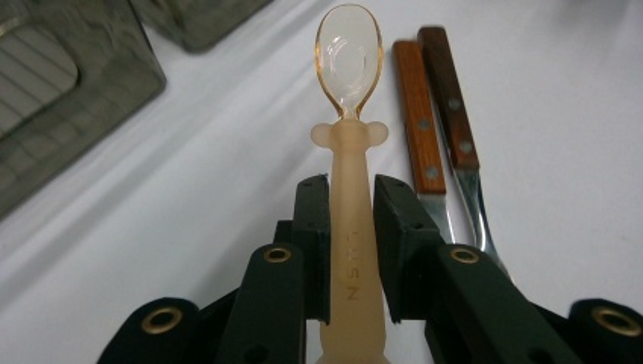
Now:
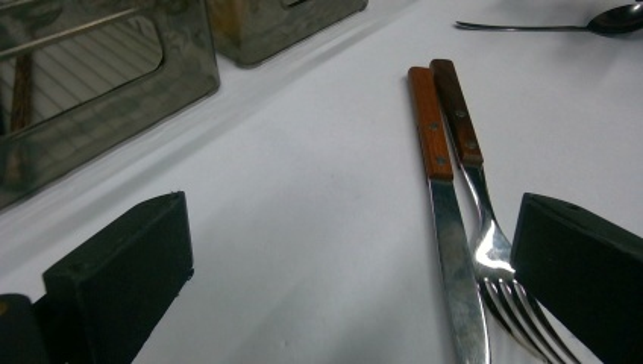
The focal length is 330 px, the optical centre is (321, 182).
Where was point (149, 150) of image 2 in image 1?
[89, 183]
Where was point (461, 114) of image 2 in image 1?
[455, 105]
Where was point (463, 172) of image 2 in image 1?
[456, 181]
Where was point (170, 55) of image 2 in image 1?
[89, 66]
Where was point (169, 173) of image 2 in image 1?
[116, 212]
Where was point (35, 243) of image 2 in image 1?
out of view
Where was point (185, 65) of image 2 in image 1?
[114, 74]
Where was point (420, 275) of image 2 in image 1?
hidden
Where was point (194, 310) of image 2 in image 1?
out of view
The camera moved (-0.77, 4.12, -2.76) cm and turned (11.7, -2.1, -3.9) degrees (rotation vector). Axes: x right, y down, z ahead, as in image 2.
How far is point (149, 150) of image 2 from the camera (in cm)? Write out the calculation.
Same point in image 1: (89, 183)
Lens distortion: small
With the camera's turn undone = (89, 183) rotated by (-11.7, 2.1, 3.9) degrees = (101, 235)
Disparity in y = 235 − 150 = 85 px
Pixels from centre = 235 − 182 = 53 px
Depth = (focal length × move down − pixels from centre × move ahead) ÷ disparity = (330 × 4.12 − 53 × (-2.76)) ÷ 85 = (1359.6 − (-146.28)) ÷ 85 = 1505.88 ÷ 85 = 17.7 cm
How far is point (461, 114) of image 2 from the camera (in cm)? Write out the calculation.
Same point in image 1: (455, 105)
Lens distortion: small
With the camera's turn undone = (455, 105) rotated by (-11.7, 2.1, 3.9) degrees = (469, 183)
Disparity in y = 183 − 114 = 69 px
Pixels from centre = 183 − 182 = 1 px
Depth = (focal length × move down − pixels from centre × move ahead) ÷ disparity = (330 × 4.12 − 1 × (-2.76)) ÷ 69 = (1359.6 − (-2.76)) ÷ 69 = 1362.36 ÷ 69 = 19.7 cm
